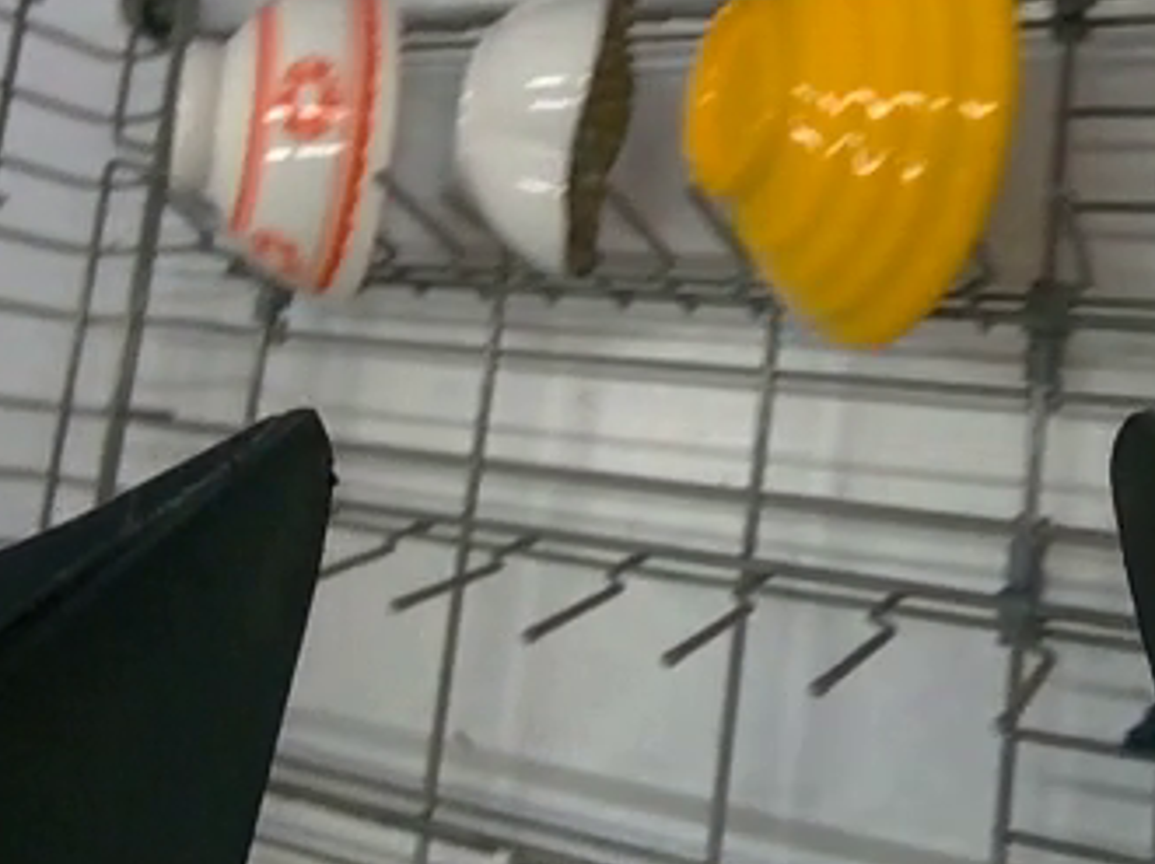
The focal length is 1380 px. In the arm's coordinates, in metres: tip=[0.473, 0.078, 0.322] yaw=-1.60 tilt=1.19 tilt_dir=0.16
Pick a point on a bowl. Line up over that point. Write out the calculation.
Bowl: pixel (288, 110)
Going straight down, the gripper lands at: (1148, 585)
Gap right in the image ~ -0.233 m
Gap up in the image ~ 0.146 m
Image right, in the arm's axes = (cos(yaw), sin(yaw)) = (cos(-1.60), sin(-1.60)) = (-0.029, -1.000)
Image up, in the arm's axes = (-sin(yaw), cos(yaw)) = (1.000, -0.029)
Move = gap right * image right + gap up * image up = -0.233 * (-0.029, -1.000) + 0.146 * (1.000, -0.029) = (0.153, 0.229) m
Target = tip + move = (0.473, 0.078) + (0.153, 0.229) = (0.626, 0.307) m
Length of the move = sqrt(0.153**2 + 0.229**2) = 0.275 m
Already lined up (within 0.02 m)? 0.275 >= 0.02, so no
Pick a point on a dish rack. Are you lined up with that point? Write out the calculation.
Dish rack: pixel (722, 764)
Going straight down, the gripper lands at: (1148, 585)
Gap right in the image ~ -0.141 m
Gap up in the image ~ -0.055 m
Image right, in the arm's axes = (cos(yaw), sin(yaw)) = (cos(-1.60), sin(-1.60)) = (-0.029, -1.000)
Image up, in the arm's axes = (-sin(yaw), cos(yaw)) = (1.000, -0.029)
Move = gap right * image right + gap up * image up = -0.141 * (-0.029, -1.000) + (-0.055) * (1.000, -0.029) = (-0.051, 0.143) m
Target = tip + move = (0.473, 0.078) + (-0.051, 0.143) = (0.422, 0.221) m
Length of the move = sqrt((-0.051)**2 + 0.143**2) = 0.152 m
Lined up (within 0.02 m)? 0.152 >= 0.02, so no
